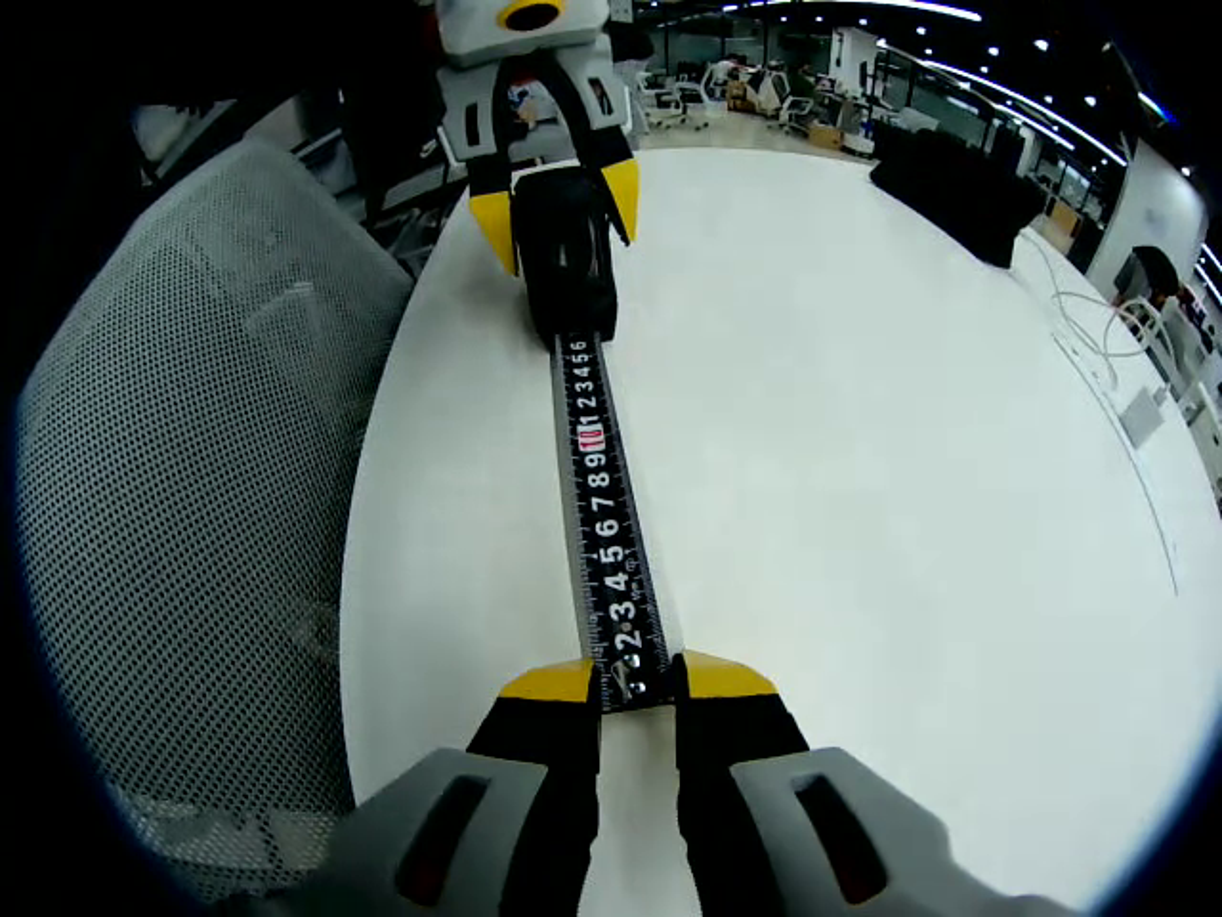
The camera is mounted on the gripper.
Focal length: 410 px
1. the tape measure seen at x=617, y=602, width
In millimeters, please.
24 mm.
